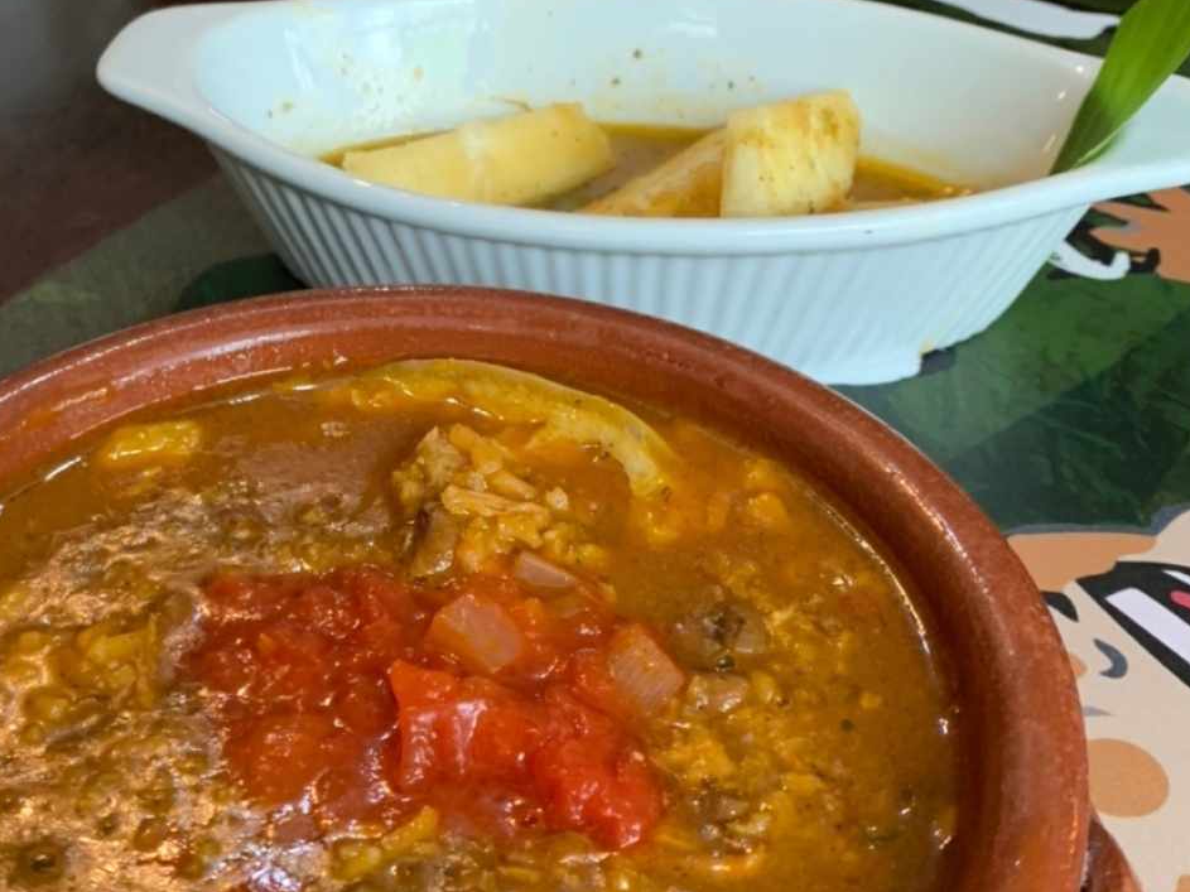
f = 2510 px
Test: the yuca piece at (752, 164) width greater than 1.1 cm? Return a boolean.
True
